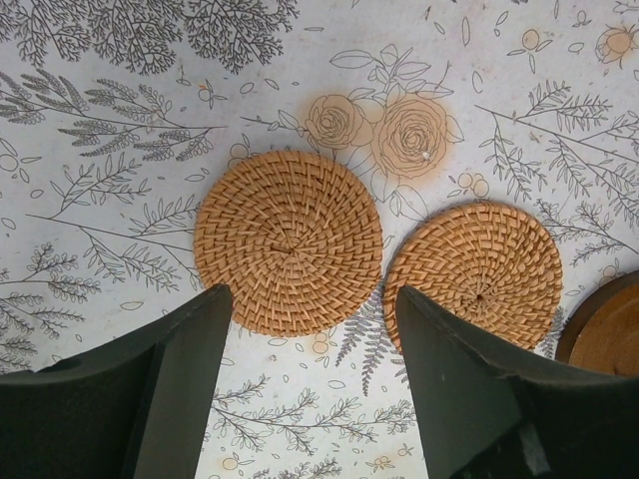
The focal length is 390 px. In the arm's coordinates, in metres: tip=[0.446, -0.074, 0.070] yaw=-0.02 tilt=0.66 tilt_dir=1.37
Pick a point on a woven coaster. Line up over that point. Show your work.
Woven coaster: pixel (290, 229)
Spot straight below the gripper: (299, 257)
Offset right in the picture ≈ -0.004 m
Offset up in the picture ≈ 0.015 m
Picture right, in the arm's axes = (cos(yaw), sin(yaw)) = (cos(-0.02), sin(-0.02)) = (1.000, -0.020)
Picture up, in the arm's axes = (-sin(yaw), cos(yaw)) = (0.020, 1.000)
Move = offset right × picture right + offset up × picture up = -0.004 × (1.000, -0.020) + 0.015 × (0.020, 1.000) = (-0.004, 0.015) m
New position = tip + move = (0.446, -0.074) + (-0.004, 0.015) = (0.442, -0.059) m
Length of the move = √((-0.004)² + 0.015²) = 0.016 m
Lined up before moving (within 0.02 m)? 0.016 < 0.02, so yes
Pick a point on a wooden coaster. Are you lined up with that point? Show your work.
Wooden coaster: pixel (600, 336)
Spot straight below the gripper: (299, 257)
Offset right in the picture ≈ 0.181 m
Offset up in the picture ≈ -0.054 m
Picture right, in the arm's axes = (cos(yaw), sin(yaw)) = (cos(-0.02), sin(-0.02)) = (1.000, -0.020)
Picture up, in the arm's axes = (-sin(yaw), cos(yaw)) = (0.020, 1.000)
Move = offset right × picture right + offset up × picture up = 0.181 × (1.000, -0.020) + (-0.054) × (0.020, 1.000) = (0.180, -0.058) m
New position = tip + move = (0.446, -0.074) + (0.180, -0.058) = (0.626, -0.132) m
Length of the move = √(0.180² + (-0.058)²) = 0.189 m
Lined up (within 0.02 m)? 0.189 ≥ 0.02, so no
